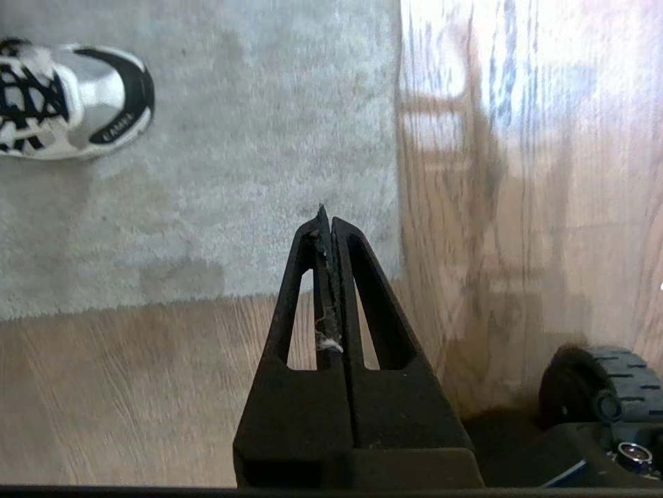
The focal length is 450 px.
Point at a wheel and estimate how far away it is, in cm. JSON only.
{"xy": [597, 377], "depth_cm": 47.6}
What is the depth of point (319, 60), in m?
0.452
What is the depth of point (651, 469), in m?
0.352
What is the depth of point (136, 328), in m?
0.565
